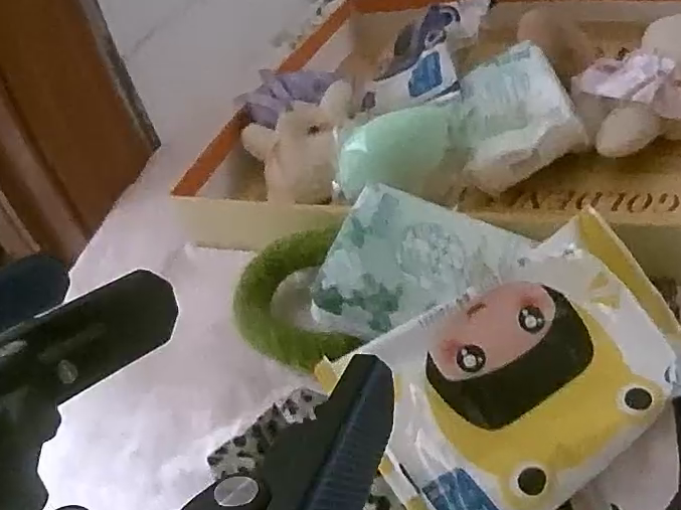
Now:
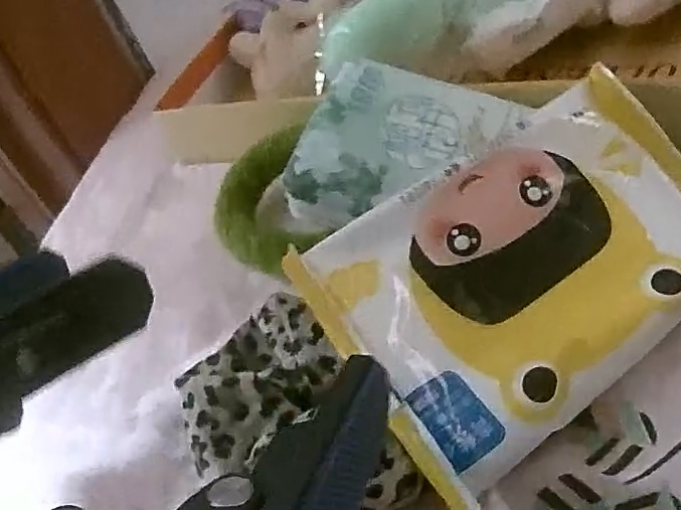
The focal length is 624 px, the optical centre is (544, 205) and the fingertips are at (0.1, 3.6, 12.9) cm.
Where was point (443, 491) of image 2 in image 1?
out of view
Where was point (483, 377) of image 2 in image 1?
[485, 474]
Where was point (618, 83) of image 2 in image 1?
[603, 224]
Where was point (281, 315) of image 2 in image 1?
[306, 409]
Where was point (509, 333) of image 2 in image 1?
[507, 438]
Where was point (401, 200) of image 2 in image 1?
[419, 323]
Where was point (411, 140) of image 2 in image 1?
[423, 264]
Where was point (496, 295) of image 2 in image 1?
[497, 405]
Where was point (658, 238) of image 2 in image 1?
[632, 362]
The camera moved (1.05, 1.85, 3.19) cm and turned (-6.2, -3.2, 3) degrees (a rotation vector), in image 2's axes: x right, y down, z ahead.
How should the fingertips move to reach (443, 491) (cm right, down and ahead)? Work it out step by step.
Match in image 1: out of view, so can't triangulate
Estimated depth: about 12.7 cm
Right of the camera: about -2.3 cm
Down from the camera: about 6.4 cm
From the fingertips = (right, down, depth) - fingertips = (-2.3, 6.4, 12.7) - (0.1, 3.6, 12.9) = (-2.4, 2.8, -0.2) cm
Would closing now pinch that exact spot? no
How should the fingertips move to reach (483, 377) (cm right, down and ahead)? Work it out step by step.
Match in image 1: (485, 474)
Lens distortion: large, but it mostly cancels out here
With the camera's turn undone = (485, 474) rotated by (6.2, 3.2, -3) degrees = (533, 398)
Shift in x = 533 - 483 = 50 px
Pixels from centre = 533 - 544 = -11 px
Depth = (focal length * move right - pixels from centre * move ahead) / shift = (624 * 1.05 - (-11) * 3.19) / 50 = (655.2 - (-35.09)) / 50 = 690.29 / 50 = 13.8 cm
Right of the camera = (x - centre x) * depth / focal length = (483 - 544) * 13.8 / 624 = -1.3 cm
Down from the camera = (y - centre y) * depth / focal length = (377 - 205) * 13.8 / 624 = 3.8 cm
From the fingertips = (right, down, depth) - fingertips = (-1.3, 3.8, 13.8) - (0.1, 3.6, 12.9) = (-1.4, 0.2, 0.9) cm
Would closing now pinch that exact spot? maybe
